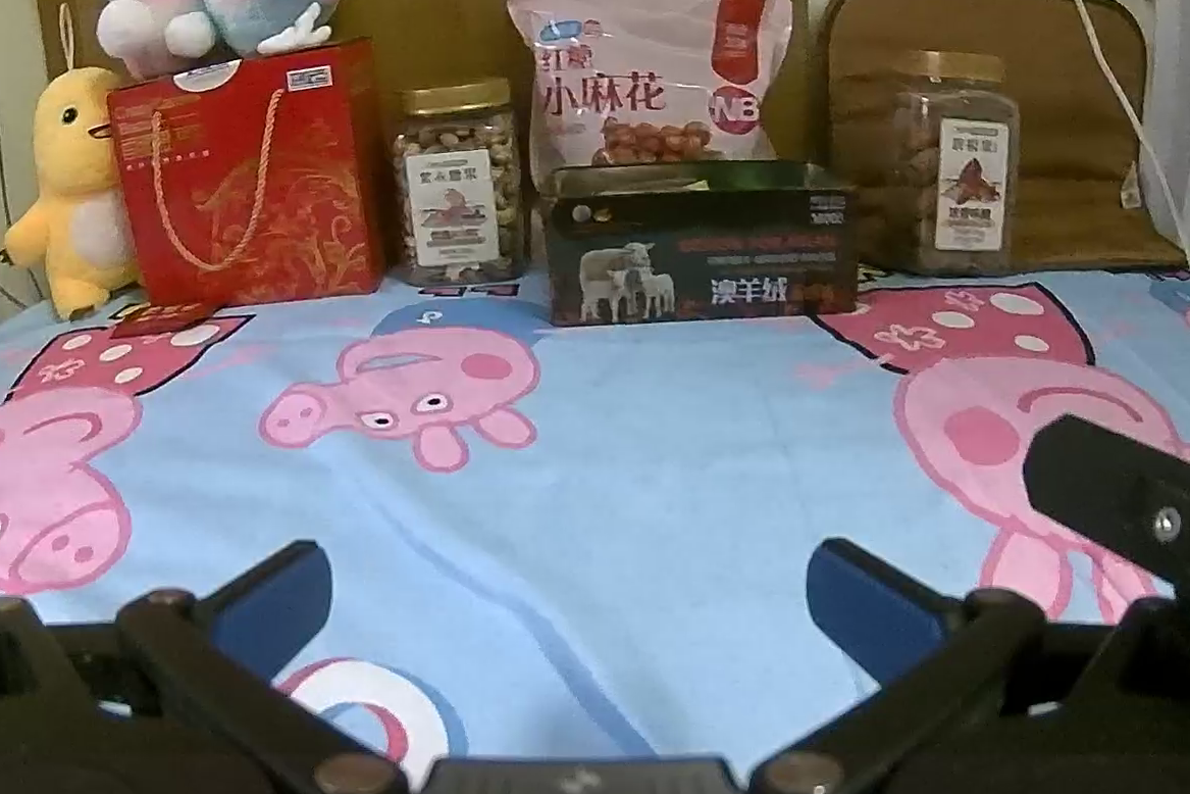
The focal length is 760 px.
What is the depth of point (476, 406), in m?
0.399
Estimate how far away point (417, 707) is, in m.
0.231
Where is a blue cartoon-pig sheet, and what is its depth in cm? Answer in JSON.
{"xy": [568, 536], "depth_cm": 30.3}
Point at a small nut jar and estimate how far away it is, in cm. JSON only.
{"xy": [455, 149], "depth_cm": 54.4}
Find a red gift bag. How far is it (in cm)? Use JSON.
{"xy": [251, 167], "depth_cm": 52.8}
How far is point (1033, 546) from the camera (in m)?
0.268
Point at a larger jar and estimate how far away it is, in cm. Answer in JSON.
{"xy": [953, 136], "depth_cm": 48.5}
